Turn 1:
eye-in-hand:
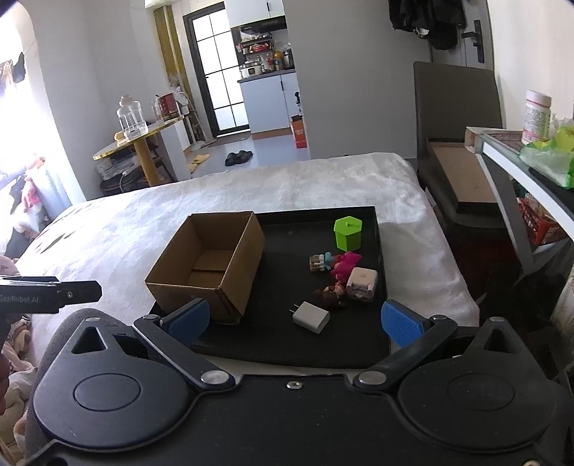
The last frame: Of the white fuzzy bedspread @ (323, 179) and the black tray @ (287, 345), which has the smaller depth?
The black tray
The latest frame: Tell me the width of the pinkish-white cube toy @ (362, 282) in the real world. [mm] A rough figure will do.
44 mm
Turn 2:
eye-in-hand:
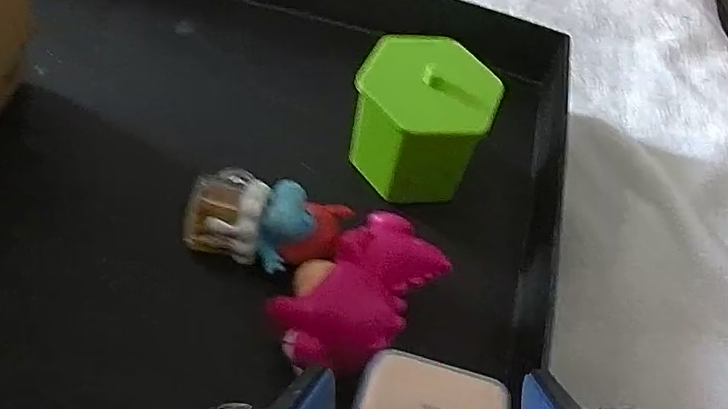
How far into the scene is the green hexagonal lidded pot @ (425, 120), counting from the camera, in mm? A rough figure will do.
231 mm
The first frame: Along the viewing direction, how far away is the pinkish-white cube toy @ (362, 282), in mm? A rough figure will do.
400 mm
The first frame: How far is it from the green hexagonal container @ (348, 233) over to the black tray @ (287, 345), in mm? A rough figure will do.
229 mm
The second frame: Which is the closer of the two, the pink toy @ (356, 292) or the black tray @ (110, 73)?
The pink toy
